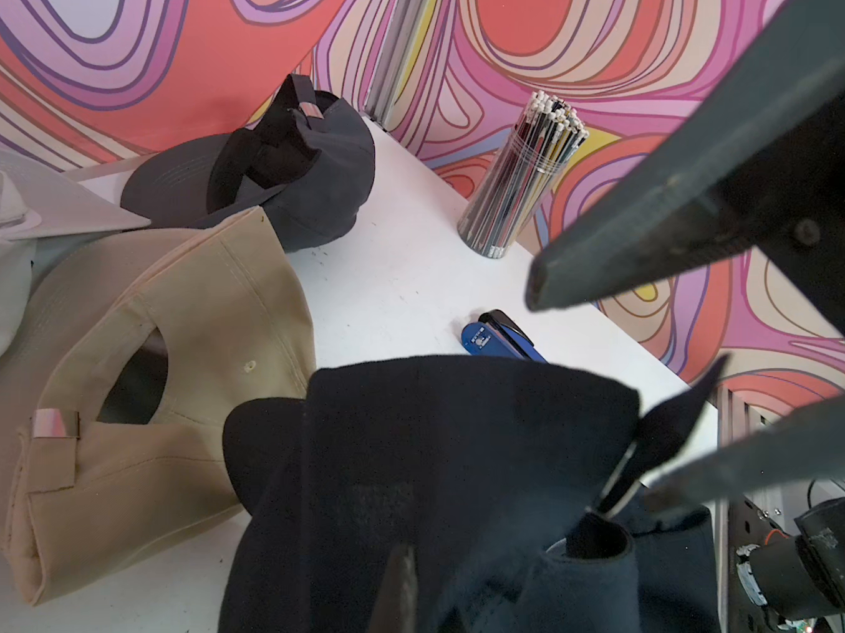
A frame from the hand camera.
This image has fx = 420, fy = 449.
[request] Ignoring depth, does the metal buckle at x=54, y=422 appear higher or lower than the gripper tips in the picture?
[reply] Higher.
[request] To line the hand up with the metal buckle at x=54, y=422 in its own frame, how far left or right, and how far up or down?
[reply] 175 mm to the left, 41 mm down.
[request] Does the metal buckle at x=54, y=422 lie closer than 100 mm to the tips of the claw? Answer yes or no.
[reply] No.
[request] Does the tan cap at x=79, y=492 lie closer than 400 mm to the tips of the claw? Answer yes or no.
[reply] Yes.
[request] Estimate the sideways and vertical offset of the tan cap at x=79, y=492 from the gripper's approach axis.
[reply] 153 mm to the left, 60 mm down.
